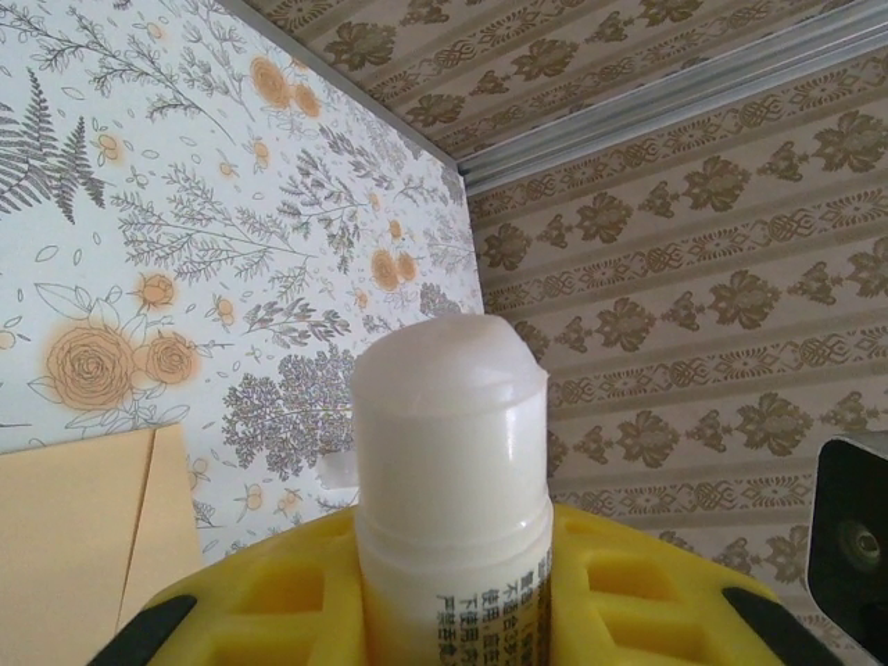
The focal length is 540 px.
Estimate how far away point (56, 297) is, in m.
0.254
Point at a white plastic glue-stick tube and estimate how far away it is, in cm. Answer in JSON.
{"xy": [448, 391], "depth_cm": 5.3}
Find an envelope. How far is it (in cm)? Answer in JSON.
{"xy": [97, 514], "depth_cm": 24.9}
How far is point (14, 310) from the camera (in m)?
0.238
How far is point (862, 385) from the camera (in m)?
0.551
